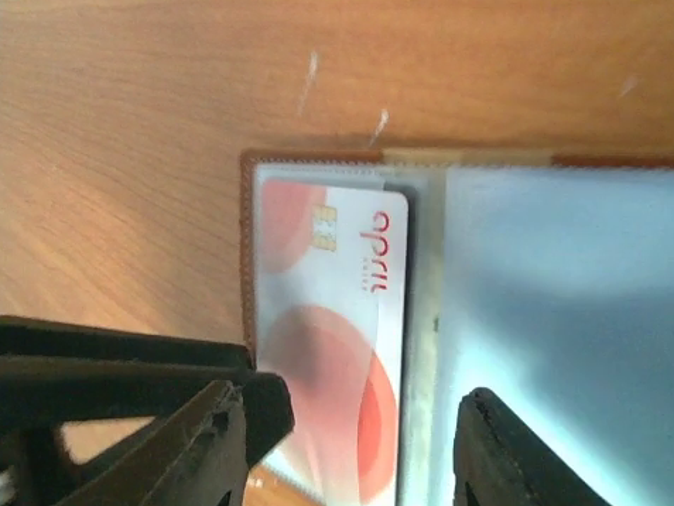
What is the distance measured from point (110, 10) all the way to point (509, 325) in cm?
23.4

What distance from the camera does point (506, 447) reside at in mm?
72

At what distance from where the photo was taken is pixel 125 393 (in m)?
0.120

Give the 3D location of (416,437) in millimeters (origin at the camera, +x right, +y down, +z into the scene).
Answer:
(18, 41, 127)

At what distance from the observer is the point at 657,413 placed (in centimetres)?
9.0

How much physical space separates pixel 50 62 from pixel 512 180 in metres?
0.299

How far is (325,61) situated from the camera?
0.154 m

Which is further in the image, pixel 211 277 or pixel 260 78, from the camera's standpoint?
pixel 211 277

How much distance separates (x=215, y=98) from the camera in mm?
194

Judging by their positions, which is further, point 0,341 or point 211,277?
point 211,277

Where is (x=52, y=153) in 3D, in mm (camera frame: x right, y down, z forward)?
(-163, -57, 315)

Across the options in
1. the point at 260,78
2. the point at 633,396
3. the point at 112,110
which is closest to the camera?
the point at 633,396

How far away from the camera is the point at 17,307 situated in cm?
38.0

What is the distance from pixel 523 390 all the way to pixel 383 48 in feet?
0.289

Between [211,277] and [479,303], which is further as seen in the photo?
[211,277]

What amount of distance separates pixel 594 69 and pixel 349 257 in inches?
2.66

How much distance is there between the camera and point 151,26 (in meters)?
0.223

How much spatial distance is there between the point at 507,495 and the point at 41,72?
0.344 metres

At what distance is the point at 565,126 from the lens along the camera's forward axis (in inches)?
4.25

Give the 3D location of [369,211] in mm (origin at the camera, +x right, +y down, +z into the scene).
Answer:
(8, -10, 130)

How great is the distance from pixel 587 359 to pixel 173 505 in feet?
0.233

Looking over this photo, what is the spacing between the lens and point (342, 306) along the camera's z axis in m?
0.139

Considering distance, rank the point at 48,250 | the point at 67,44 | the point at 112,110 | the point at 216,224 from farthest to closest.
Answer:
the point at 48,250, the point at 67,44, the point at 112,110, the point at 216,224
